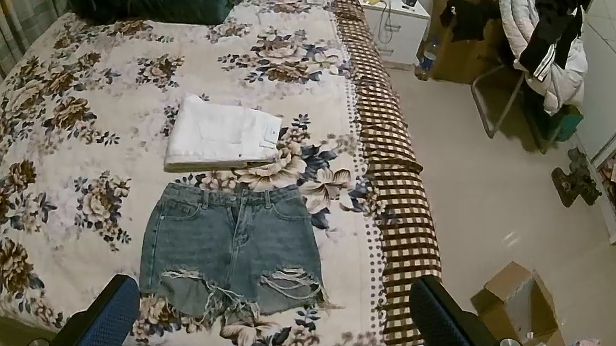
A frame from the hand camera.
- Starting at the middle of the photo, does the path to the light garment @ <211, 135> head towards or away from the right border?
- Away from
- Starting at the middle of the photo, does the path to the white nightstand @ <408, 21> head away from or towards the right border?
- Towards
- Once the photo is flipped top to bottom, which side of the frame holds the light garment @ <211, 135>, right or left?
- Left
